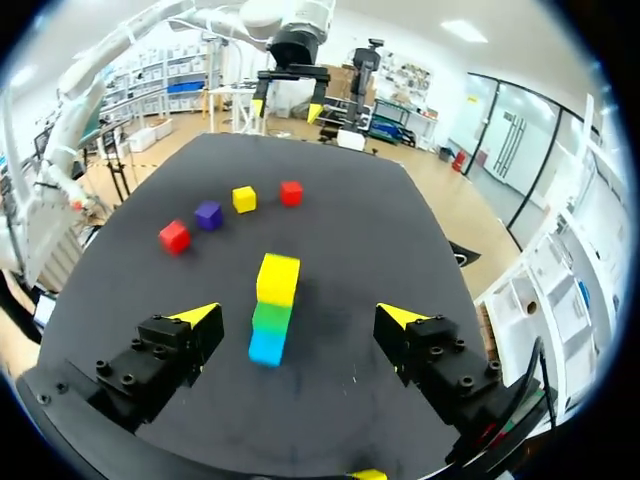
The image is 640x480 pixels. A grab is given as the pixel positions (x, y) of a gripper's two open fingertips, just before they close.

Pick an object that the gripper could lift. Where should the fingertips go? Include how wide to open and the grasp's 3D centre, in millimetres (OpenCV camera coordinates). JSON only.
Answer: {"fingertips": [[155, 256], [200, 232]], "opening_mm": 79, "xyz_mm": [-182, 16, 260]}

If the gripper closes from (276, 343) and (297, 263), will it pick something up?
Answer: Yes

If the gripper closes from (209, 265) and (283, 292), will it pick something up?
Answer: No

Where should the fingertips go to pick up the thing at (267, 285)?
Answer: [[243, 305], [303, 318]]

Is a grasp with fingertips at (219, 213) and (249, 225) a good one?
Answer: No

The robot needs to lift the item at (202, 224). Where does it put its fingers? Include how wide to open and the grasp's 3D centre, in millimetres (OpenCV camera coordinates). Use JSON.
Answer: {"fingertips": [[203, 237], [226, 210]], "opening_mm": 67, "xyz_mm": [-138, -15, 302]}

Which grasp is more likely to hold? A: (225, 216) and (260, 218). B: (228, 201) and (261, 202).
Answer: B

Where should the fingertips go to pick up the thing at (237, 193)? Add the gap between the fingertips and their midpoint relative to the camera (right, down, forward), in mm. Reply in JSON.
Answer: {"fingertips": [[228, 206], [259, 200]], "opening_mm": 54, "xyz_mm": [-104, -49, 345]}

